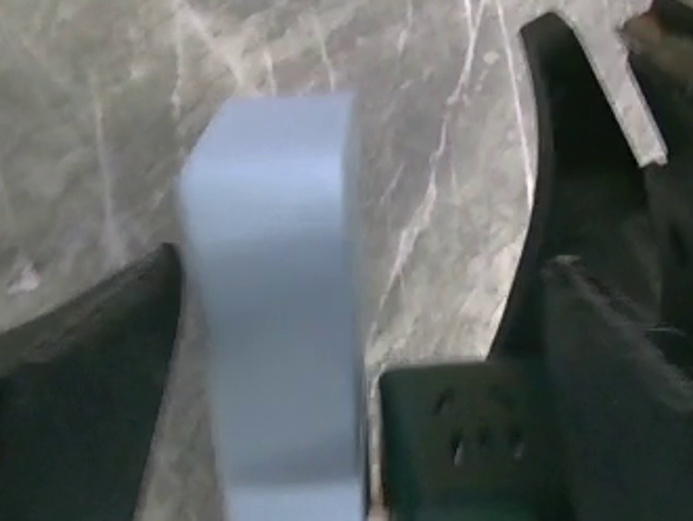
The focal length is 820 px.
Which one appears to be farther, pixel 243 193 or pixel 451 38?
pixel 451 38

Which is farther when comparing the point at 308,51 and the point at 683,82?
the point at 308,51

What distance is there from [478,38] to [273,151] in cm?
21.6

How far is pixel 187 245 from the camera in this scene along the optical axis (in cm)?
13.6

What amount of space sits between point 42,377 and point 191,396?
0.529 feet

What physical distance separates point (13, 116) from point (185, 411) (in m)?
0.097

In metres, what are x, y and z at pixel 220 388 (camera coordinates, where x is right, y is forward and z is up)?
(-0.022, 0.147, -0.022)

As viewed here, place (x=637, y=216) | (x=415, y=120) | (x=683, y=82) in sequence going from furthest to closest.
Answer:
(x=415, y=120) > (x=637, y=216) > (x=683, y=82)

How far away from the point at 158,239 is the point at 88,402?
0.140m

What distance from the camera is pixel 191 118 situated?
24.8 centimetres

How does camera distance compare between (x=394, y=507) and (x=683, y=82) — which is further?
(x=394, y=507)

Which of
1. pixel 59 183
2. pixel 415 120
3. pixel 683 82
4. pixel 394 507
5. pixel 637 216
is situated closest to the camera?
pixel 683 82

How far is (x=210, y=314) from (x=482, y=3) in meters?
0.234

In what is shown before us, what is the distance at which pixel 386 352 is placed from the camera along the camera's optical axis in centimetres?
29.9

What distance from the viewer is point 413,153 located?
0.305 m

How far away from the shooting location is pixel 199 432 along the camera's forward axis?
254 millimetres

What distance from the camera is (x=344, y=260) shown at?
5.33 inches

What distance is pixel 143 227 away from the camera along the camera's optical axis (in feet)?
0.788

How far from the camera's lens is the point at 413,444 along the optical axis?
17.7cm

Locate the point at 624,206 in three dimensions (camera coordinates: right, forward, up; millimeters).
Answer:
(67, 192, 13)

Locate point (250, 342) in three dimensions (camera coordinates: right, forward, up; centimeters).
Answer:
(-1.6, 14.3, -1.4)

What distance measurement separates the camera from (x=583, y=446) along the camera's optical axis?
117 mm

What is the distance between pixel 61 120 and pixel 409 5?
14.0cm
